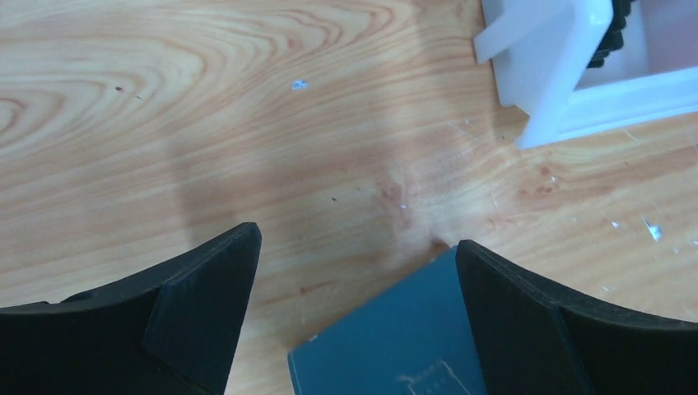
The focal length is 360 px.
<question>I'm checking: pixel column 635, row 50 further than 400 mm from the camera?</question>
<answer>No</answer>
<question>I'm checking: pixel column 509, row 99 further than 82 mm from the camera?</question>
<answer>Yes</answer>
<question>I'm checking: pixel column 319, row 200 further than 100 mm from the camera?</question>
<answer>Yes</answer>
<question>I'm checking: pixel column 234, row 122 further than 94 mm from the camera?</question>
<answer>Yes</answer>
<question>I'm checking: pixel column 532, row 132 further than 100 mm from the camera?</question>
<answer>Yes</answer>
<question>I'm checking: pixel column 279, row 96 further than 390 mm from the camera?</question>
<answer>No</answer>
